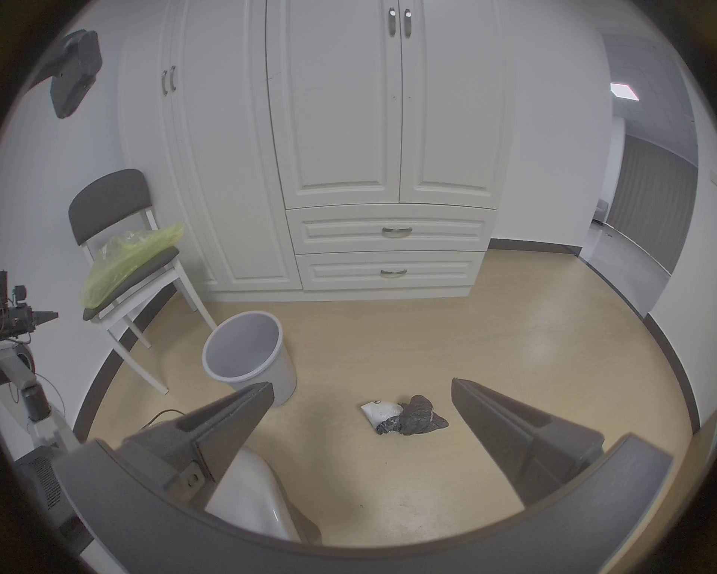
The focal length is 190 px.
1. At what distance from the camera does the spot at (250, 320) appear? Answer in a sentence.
The spot at (250, 320) has a depth from the camera of 21.0 inches.
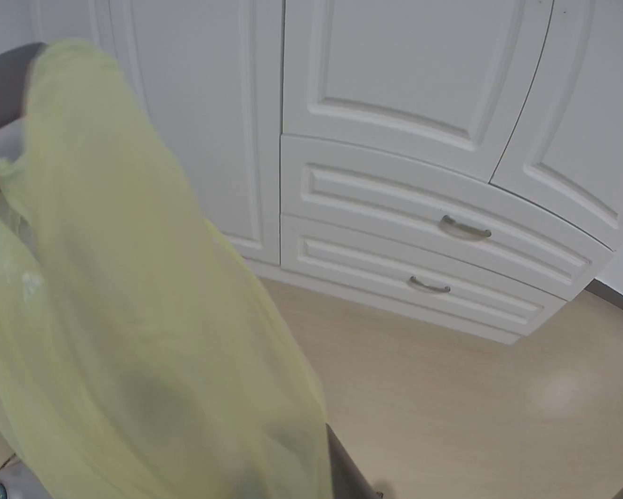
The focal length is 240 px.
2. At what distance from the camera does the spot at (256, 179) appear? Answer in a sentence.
The spot at (256, 179) has a depth from the camera of 21.3 inches.
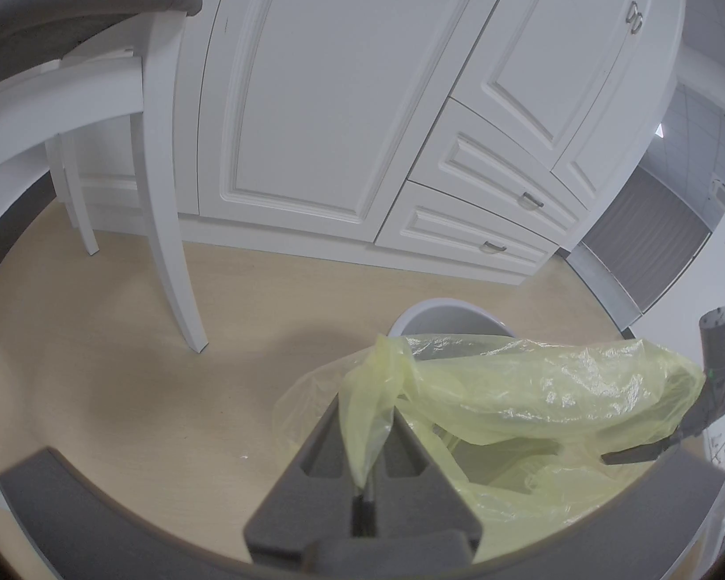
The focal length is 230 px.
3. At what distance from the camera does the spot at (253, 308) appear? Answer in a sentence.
The spot at (253, 308) has a depth from the camera of 16.5 inches.
